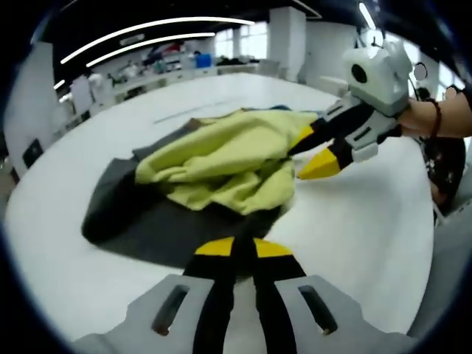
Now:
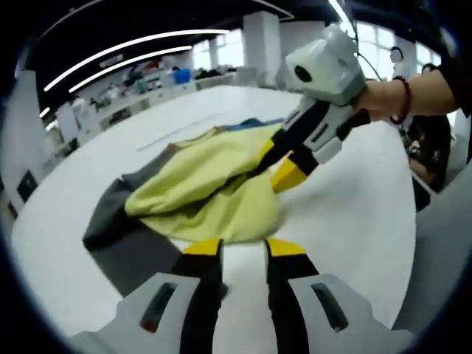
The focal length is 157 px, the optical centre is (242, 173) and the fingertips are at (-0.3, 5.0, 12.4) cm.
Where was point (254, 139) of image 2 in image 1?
[287, 124]
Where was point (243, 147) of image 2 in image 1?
[276, 129]
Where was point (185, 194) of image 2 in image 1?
[209, 167]
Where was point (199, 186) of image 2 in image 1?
[226, 162]
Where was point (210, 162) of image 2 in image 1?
[239, 140]
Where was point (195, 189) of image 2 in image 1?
[221, 164]
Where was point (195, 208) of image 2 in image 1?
[219, 181]
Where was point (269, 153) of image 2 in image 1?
[306, 139]
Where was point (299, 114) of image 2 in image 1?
[343, 109]
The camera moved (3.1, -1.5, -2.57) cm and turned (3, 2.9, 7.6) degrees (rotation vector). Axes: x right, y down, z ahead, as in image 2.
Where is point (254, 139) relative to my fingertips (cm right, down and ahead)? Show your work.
Same point in image 1: (287, 124)
Lens distortion: too large to triangulate
Depth ≈ 24.9 cm
Right of the camera = (x − centre x) × depth ÷ focal length = (254 − 242) × 24.9 ÷ 157 = 1.9 cm
Down from the camera = (y − centre y) × depth ÷ focal length = (139 − 173) × 24.9 ÷ 157 = -5.4 cm
Offset = (right, down, depth) − fingertips = (1.9, -5.4, 24.9) − (-0.3, 5.0, 12.4) = (2.2, -10.4, 12.5) cm
Is that point where the fingertips would close? no
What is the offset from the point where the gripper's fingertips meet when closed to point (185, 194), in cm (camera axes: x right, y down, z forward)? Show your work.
Same point in image 1: (209, 167)
Lens distortion: too large to triangulate
Depth ≈ 17.2 cm
Right of the camera ≈ -6.6 cm
Down from the camera ≈ 2.4 cm
Offset = (right, down, depth) − fingertips = (-6.6, 2.4, 17.2) − (-0.3, 5.0, 12.4) = (-6.3, -2.6, 4.8) cm
Is that point where the fingertips would close? no
